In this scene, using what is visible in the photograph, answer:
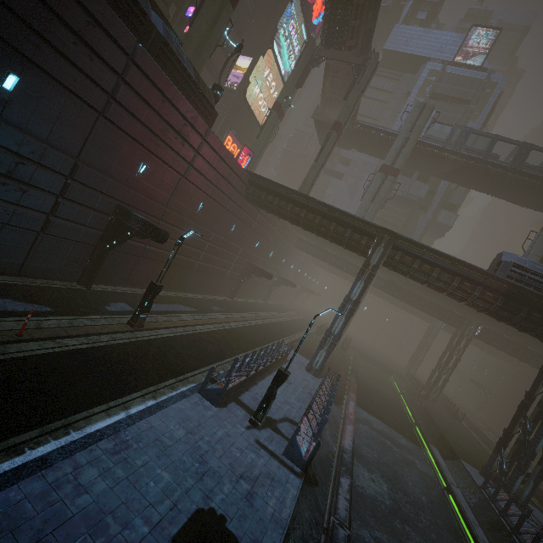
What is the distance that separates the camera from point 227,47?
106 feet

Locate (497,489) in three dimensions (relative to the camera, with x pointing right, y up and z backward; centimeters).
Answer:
(1287, -1243, -1545)

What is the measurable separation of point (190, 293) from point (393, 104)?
1975 inches

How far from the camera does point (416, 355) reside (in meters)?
49.3

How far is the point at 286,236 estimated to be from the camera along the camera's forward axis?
127ft

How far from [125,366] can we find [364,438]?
15.6m

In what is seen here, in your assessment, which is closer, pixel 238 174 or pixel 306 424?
pixel 306 424

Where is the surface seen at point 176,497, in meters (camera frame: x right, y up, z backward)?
(-2.29, -5.48, -6.59)

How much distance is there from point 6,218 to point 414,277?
23415mm

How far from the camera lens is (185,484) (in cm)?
703

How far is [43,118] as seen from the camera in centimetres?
1070

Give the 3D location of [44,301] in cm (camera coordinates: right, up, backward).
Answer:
(-972, -129, -1163)

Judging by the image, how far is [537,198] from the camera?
29922 millimetres

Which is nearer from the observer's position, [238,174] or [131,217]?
[131,217]

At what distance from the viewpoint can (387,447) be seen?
59.6 ft

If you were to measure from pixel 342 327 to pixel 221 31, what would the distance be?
935 inches

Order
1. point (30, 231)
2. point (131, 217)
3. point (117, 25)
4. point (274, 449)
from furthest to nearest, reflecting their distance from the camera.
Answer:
point (131, 217)
point (30, 231)
point (117, 25)
point (274, 449)

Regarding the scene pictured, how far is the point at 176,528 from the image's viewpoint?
19.5ft

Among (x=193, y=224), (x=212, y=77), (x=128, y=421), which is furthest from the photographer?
(x=212, y=77)

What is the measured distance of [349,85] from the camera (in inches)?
1246

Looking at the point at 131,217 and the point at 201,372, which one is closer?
the point at 201,372

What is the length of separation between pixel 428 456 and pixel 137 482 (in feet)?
71.2

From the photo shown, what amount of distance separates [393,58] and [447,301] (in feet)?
155
